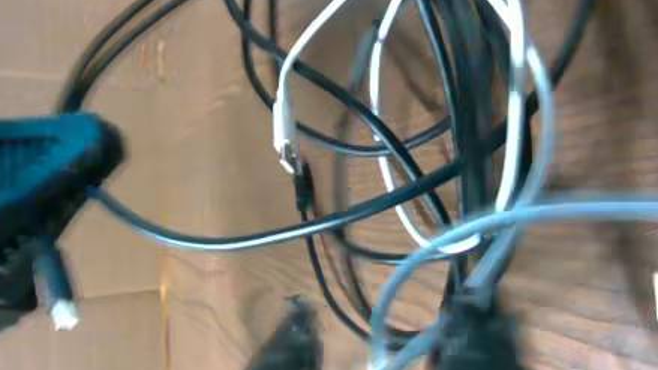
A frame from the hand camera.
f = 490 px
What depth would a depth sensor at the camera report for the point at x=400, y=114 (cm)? Roughly 23.3 centimetres.
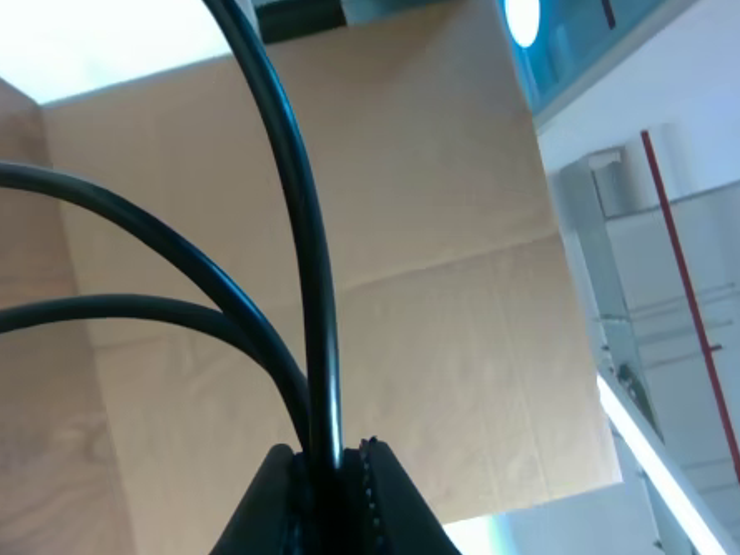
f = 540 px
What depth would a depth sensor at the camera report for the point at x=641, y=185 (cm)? Roughly 324.2 centimetres.
